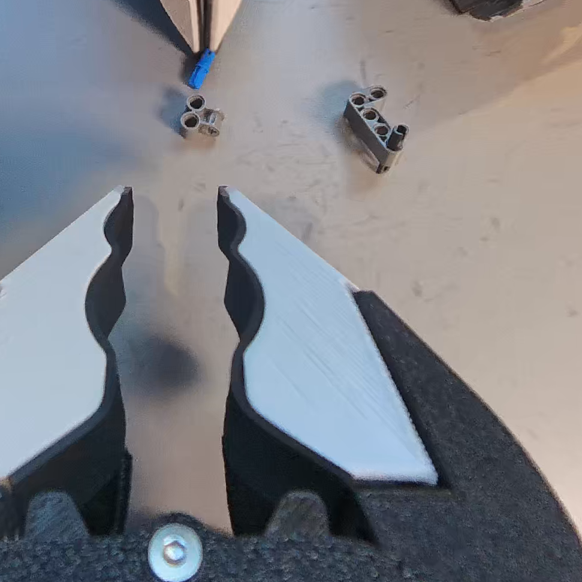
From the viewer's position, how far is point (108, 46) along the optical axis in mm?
173

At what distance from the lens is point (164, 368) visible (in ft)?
0.528

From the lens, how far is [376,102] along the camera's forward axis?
186 mm

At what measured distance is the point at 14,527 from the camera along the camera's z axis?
6.2 cm

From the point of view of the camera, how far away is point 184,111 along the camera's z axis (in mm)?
176

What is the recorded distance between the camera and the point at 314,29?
0.639 feet

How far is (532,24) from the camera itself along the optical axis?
218mm

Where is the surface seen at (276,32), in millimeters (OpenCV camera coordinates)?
(-7, -107, 191)

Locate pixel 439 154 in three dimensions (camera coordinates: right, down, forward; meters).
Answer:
(0.054, -0.054, 0.198)

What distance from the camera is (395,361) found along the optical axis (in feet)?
0.285

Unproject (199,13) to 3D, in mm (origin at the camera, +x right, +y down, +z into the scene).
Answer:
(-33, -101, 162)

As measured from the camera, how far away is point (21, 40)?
0.538ft
